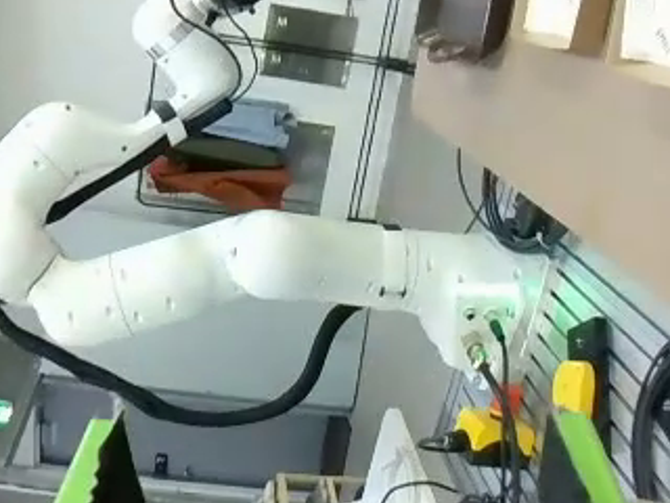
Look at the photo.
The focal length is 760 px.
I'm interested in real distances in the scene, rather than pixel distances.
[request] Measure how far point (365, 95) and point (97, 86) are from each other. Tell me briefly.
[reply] Close to 1.52 m.
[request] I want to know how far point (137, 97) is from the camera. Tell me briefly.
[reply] Close to 4.11 m.
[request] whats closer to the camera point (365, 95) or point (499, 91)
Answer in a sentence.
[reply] Point (499, 91) is nearer.
